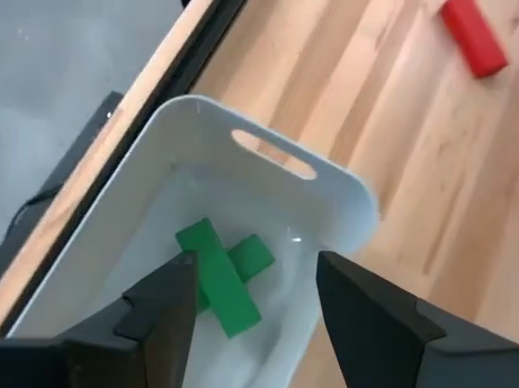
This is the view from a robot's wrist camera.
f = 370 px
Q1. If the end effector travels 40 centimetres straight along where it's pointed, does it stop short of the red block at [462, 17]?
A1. No.

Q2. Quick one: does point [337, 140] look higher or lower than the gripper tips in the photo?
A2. Higher.

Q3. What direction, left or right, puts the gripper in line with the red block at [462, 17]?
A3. Right.

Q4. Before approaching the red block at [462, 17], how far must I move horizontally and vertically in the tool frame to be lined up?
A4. Right by 19.1 centimetres, then up by 10.3 centimetres.

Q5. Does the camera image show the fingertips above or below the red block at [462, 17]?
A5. Below.

